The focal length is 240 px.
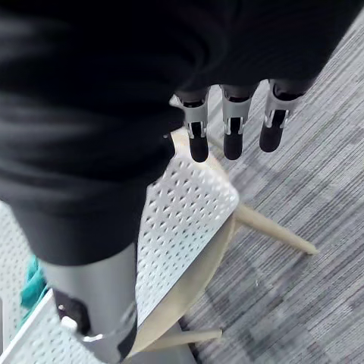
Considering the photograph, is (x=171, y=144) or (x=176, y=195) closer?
(x=171, y=144)

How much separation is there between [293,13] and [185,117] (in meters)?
0.11

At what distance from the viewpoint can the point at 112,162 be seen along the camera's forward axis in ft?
0.20

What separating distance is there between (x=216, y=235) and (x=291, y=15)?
0.31m

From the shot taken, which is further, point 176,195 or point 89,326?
point 176,195

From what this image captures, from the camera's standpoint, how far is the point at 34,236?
0.247 feet

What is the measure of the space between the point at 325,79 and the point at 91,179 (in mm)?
1380

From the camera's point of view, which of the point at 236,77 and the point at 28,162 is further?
the point at 236,77

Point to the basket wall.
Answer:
(182, 228)

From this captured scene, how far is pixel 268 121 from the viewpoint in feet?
0.52

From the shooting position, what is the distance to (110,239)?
7.8 centimetres

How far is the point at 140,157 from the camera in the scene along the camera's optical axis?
66 millimetres

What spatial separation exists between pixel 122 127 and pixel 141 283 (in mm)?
285

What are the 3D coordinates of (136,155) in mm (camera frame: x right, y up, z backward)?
(-12, 7, -64)

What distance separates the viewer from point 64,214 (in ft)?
0.21

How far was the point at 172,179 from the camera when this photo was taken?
255 mm

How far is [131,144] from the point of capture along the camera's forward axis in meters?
0.06

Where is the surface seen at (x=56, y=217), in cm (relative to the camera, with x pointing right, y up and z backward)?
(-3.4, -1.0, -6.6)
